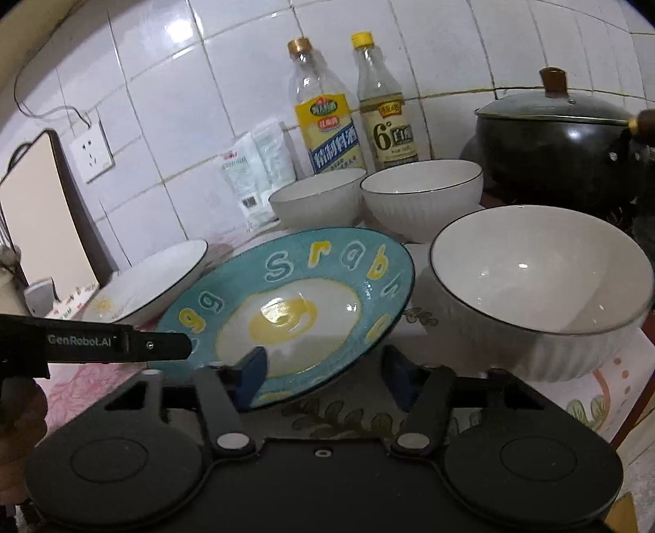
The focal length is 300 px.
Of the spot at pixel (x=220, y=37) and the spot at pixel (x=564, y=143), which one is farther from the camera?
In terms of distance to the camera, between the spot at pixel (x=564, y=143) and the spot at pixel (x=220, y=37) the larger belongs to the spot at pixel (x=220, y=37).
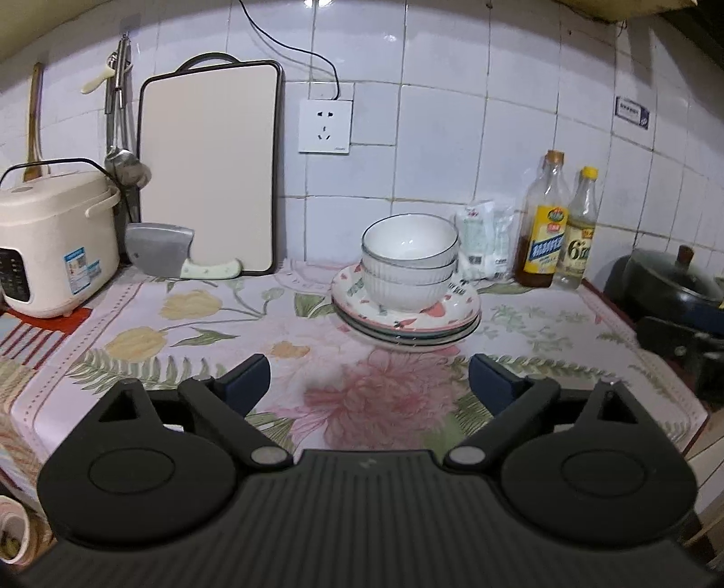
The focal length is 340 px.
Of the spot at pixel (x=442, y=366) and the spot at pixel (x=172, y=171), which one is farther from the camera?
In terms of distance to the camera, between the spot at pixel (x=172, y=171) and the spot at pixel (x=442, y=366) the larger belongs to the spot at pixel (x=172, y=171).
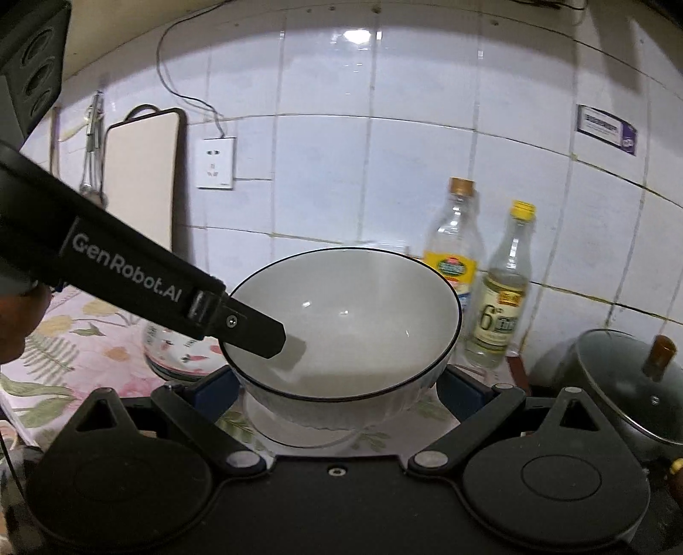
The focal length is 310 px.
Of the spot at pixel (x=332, y=217) and the spot at pixel (x=349, y=538), which one is farther from the camera?
In terms of distance to the camera, between the spot at pixel (x=349, y=538) and the spot at pixel (x=332, y=217) the larger belongs to the spot at pixel (x=332, y=217).
